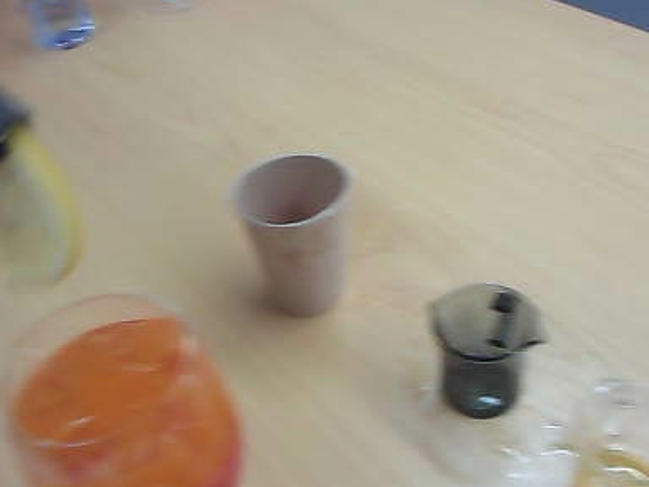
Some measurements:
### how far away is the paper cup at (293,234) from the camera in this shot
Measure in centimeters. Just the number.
47.1

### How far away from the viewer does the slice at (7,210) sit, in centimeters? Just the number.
24.7

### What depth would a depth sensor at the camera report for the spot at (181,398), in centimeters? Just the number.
25.7

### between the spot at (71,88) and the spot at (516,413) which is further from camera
spot at (71,88)

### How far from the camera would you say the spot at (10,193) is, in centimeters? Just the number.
24.4

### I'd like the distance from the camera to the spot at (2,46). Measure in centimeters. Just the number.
89.5

